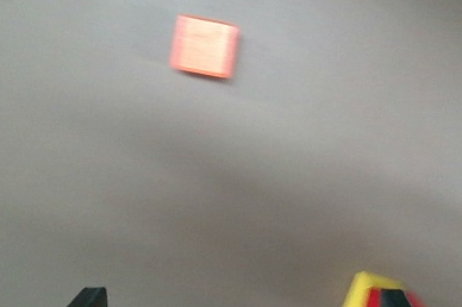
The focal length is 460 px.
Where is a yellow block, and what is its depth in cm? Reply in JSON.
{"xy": [357, 298], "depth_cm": 49.1}
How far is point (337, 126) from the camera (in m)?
0.49
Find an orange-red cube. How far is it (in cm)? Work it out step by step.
Location: (206, 48)
Edge pixels: (200, 75), (210, 19)
Span in pixels = sqrt((210 - 200)^2 + (75 - 19)^2) = 57 px
Actual span ≈ 5.2 cm
Depth = focal length * actual span / span in pixels = 460 * 5.2 / 57 = 42.0 cm
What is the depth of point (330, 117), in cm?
48.9
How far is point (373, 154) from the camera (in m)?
0.50
